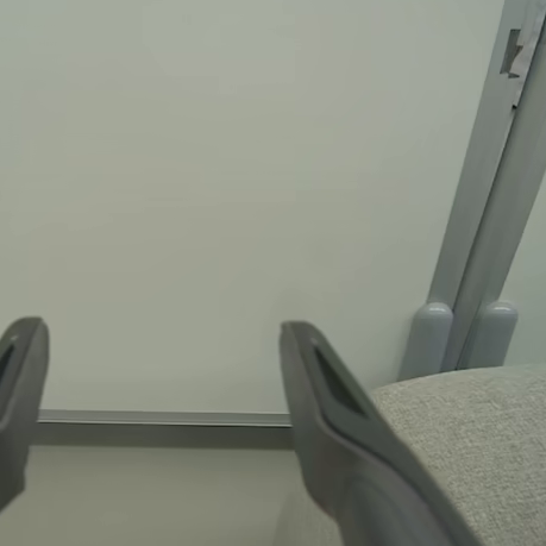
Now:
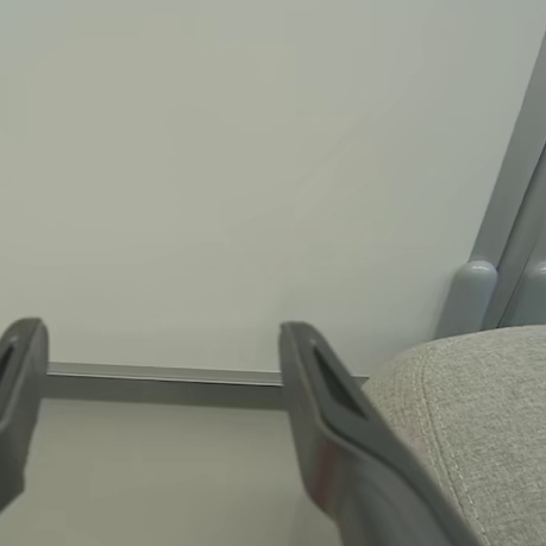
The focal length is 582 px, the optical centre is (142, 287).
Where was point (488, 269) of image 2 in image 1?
[444, 310]
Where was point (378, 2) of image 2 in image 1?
[329, 73]
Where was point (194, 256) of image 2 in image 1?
[169, 304]
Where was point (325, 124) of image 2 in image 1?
[286, 181]
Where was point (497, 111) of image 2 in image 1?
[443, 166]
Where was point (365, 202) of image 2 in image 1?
[327, 251]
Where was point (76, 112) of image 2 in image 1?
[54, 174]
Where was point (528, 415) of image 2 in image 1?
[468, 455]
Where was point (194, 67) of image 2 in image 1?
[163, 132]
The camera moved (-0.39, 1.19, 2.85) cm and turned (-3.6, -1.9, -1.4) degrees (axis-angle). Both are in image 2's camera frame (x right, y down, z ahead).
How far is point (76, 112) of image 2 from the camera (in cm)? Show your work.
Match in image 1: (54, 174)
Lens distortion: small
Corrected for the turn = (54, 174) rotated by (3.6, 1.9, 1.4) degrees = (76, 134)
Disparity in y = 134 - 112 = 22 px
Pixels from centre = 134 - 287 = -153 px
Depth = (focal length · move down - pixels from centre · move ahead) / disparity = (582 · 1.19 - (-153) · 2.85) / 22 = (692.58 - (-436.05)) / 22 = 1128.63 / 22 = 51.3 cm
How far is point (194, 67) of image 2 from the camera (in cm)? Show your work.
Match in image 1: (163, 132)
Lens distortion: small
Corrected for the turn = (163, 132) rotated by (3.6, 1.9, 1.4) degrees = (187, 93)
Disparity in y = 93 - 67 = 26 px
Pixels from centre = 93 - 287 = -194 px
Depth = (focal length · move down - pixels from centre · move ahead) / disparity = (582 · 1.19 - (-194) · 2.85) / 26 = (692.58 - (-552.9)) / 26 = 1245.48 / 26 = 47.9 cm
